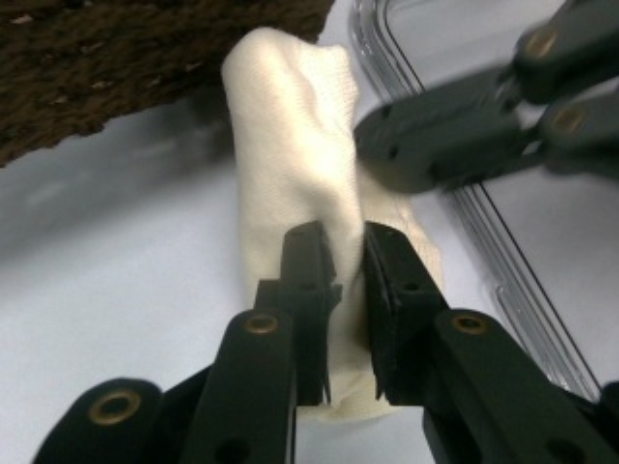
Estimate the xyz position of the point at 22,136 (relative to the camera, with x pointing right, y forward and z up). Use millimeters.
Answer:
(-75, 108, 25)

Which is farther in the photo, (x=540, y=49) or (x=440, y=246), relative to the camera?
(x=440, y=246)

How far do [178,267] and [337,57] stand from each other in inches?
2.90

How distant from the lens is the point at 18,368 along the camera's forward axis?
0.108 m

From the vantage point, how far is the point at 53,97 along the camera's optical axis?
0.105 m

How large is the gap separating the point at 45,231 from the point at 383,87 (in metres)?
0.123

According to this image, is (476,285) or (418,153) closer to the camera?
(418,153)

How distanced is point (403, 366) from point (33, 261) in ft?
0.338

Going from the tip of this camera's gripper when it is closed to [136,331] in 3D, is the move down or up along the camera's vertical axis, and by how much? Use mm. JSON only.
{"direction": "down", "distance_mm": 21}

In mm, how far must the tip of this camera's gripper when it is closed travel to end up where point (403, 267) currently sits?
36

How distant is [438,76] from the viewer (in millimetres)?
165

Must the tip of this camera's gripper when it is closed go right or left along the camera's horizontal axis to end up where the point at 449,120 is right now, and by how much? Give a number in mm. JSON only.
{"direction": "right", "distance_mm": 25}

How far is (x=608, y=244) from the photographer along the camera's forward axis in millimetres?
165

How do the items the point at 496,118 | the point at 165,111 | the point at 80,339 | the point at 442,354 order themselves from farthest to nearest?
the point at 165,111 > the point at 80,339 > the point at 496,118 > the point at 442,354

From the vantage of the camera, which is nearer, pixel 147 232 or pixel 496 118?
pixel 496 118

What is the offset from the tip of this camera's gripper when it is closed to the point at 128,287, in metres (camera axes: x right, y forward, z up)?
(-0.060, 0.005, -0.008)

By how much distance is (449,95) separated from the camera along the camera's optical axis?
9.9 cm

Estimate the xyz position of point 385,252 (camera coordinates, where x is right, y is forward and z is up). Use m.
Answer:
(0.015, 0.084, -0.004)

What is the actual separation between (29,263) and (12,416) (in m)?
0.039

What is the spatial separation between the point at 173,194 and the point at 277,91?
0.061m

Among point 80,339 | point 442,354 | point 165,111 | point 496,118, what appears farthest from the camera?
point 165,111

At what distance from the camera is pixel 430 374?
6.9 centimetres

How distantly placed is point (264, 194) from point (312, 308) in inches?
1.19

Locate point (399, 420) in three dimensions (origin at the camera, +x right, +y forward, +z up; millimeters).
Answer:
(27, 128, -58)

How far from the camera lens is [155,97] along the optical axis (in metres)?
0.123

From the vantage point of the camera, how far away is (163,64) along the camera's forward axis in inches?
4.50

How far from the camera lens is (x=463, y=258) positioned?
0.484 feet
